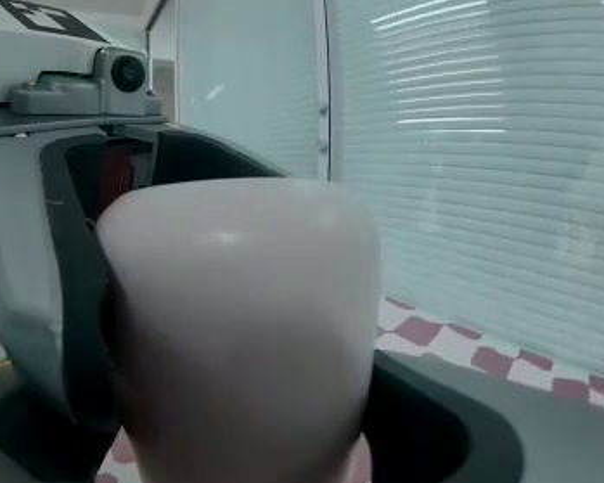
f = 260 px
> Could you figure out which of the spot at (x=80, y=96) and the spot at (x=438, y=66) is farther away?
The spot at (x=438, y=66).
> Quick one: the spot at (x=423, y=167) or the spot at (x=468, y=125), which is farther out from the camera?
The spot at (x=423, y=167).
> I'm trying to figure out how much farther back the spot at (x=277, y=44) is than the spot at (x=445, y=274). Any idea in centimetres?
16.9 cm.
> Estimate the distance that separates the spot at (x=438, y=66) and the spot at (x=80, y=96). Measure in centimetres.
55.5 cm.
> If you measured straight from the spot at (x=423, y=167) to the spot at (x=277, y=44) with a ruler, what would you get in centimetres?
55.6 cm.
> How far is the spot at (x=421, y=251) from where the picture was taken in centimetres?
52.3 cm.
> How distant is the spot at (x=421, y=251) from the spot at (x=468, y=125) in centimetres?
24.9 cm.
